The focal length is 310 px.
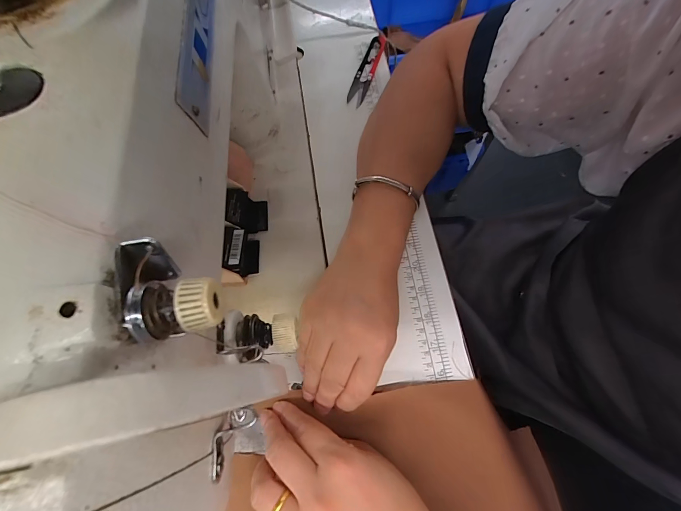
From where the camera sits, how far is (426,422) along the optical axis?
10.08 inches

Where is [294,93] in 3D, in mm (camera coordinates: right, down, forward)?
(-57, -201, 392)

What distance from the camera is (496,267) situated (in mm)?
474

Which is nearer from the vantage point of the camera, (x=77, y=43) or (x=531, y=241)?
(x=77, y=43)

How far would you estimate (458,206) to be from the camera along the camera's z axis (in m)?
1.136

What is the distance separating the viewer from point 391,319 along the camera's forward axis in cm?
22.9

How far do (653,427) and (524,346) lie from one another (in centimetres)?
13.1

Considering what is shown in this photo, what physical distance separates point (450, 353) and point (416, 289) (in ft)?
0.211

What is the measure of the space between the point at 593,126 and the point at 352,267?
0.745ft

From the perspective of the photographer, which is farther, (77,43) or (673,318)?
(673,318)

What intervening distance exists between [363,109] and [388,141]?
0.228 ft

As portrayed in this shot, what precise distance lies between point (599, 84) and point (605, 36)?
30 mm

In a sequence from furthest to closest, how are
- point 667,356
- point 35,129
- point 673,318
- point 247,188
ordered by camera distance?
1. point 247,188
2. point 667,356
3. point 673,318
4. point 35,129

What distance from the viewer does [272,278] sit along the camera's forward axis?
1.021 ft

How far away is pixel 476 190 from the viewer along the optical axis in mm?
1091

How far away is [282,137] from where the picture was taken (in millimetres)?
362

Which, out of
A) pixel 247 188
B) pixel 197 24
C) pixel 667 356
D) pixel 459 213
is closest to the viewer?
pixel 197 24

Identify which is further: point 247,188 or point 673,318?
point 247,188

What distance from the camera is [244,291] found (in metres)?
0.306

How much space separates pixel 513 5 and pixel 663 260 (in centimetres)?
22.3

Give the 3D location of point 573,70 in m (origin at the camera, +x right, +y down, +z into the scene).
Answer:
(0.170, -0.135, 0.230)

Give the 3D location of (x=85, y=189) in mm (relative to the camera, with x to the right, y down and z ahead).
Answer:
(-76, -20, 94)

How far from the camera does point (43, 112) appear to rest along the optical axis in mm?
99
